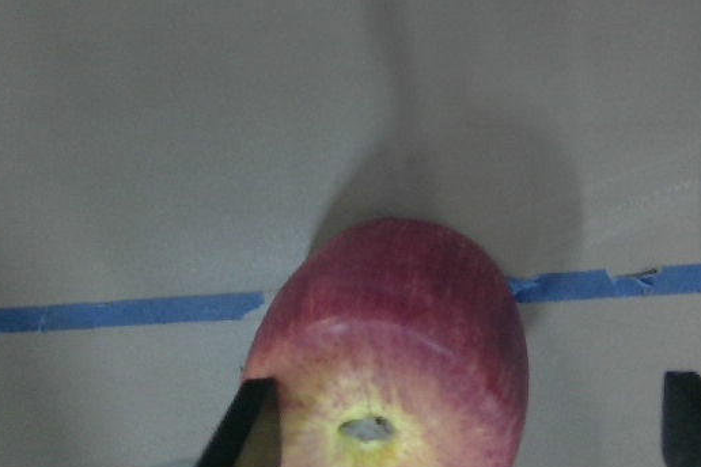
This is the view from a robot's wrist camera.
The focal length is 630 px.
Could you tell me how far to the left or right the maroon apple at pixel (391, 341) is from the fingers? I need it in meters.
left: 0.018 meters
